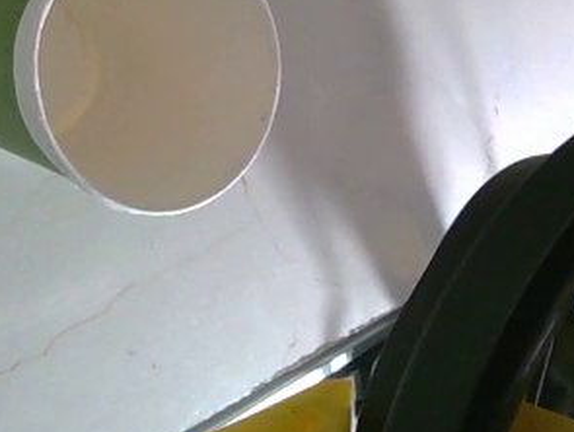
<question>Could you estimate how far the surface at column 405, row 135 is from the camera?</question>
<answer>19.5 inches</answer>
<question>Which has the lower depth value, the green cup @ column 135, row 69 or the surface at column 460, row 191?</question>
<answer>The green cup @ column 135, row 69</answer>
<question>How far back from the lens is the surface at column 456, row 20?</question>
<answer>20.2 inches</answer>
<question>Figure out whether the surface at column 72, row 324 or the surface at column 545, row 271 is nearer the camera.</question>
<answer>The surface at column 545, row 271</answer>
<question>I'd like the distance from the camera to the surface at column 106, row 253.</question>
<answer>14.2 inches</answer>
<question>What is the direct line distance between the green cup @ column 135, row 69 and the surface at column 106, row 253?</question>
<answer>3.5 inches</answer>
